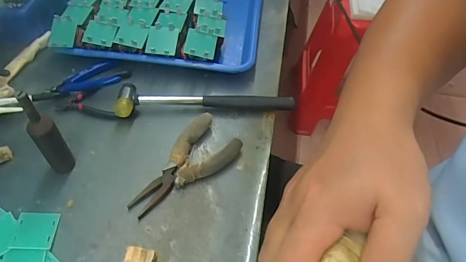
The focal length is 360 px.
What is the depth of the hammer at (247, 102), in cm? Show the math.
Opposite edges: (116, 100), (294, 100)
True size across the view ≈ 25.2 cm
Apparent size = 294 − 116 = 178 px
Depth = focal length × true size ÷ apparent size = 360 × 25.2 ÷ 178 = 51.0 cm
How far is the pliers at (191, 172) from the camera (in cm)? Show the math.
Opposite edges: (212, 117), (127, 208)
True size across the view ≈ 15.5 cm
Apparent size = √((212 − 127)² + (208 − 117)²) = 125 px
Depth = focal length × true size ÷ apparent size = 360 × 15.5 ÷ 125 = 44.6 cm
